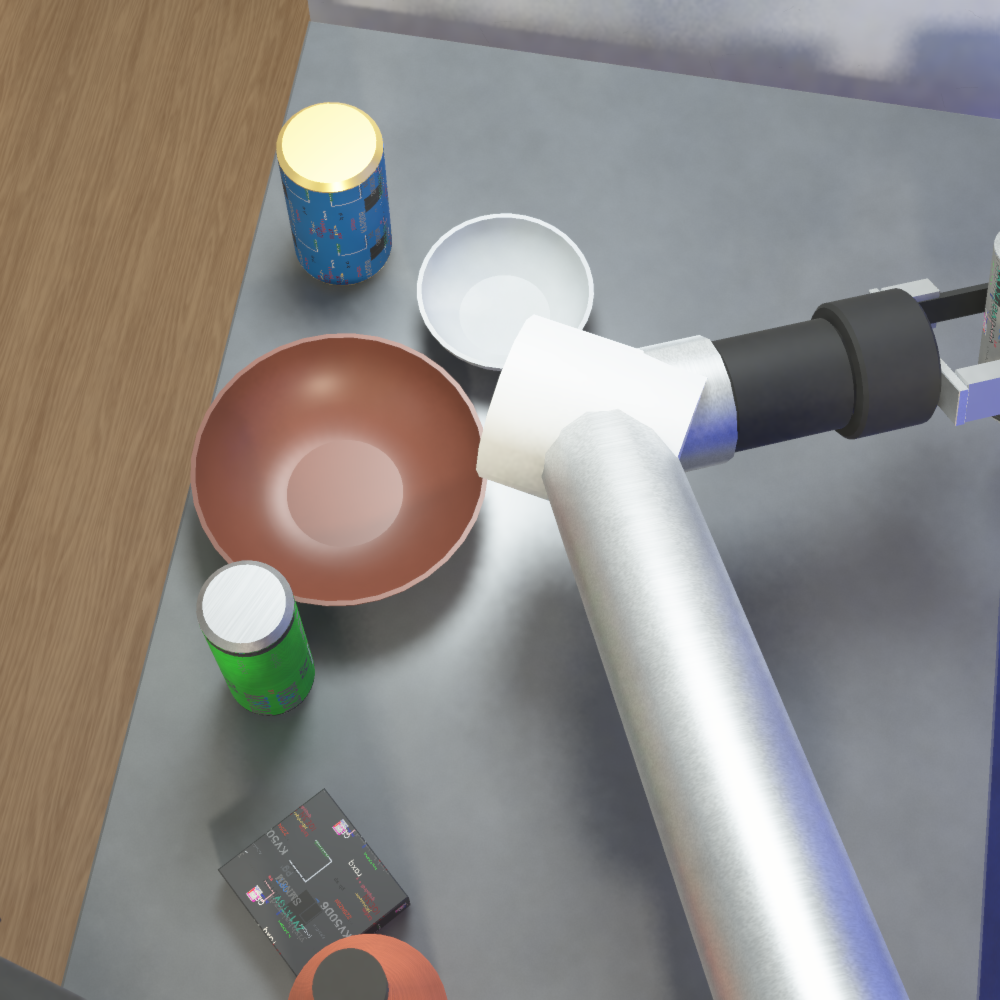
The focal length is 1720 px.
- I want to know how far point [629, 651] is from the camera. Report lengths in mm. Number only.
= 789
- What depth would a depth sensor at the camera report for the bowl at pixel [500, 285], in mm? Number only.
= 1156
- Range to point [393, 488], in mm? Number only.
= 1098
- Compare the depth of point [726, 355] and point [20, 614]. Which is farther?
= point [20, 614]
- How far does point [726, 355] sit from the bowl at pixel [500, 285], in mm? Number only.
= 261
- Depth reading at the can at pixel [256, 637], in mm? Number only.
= 923
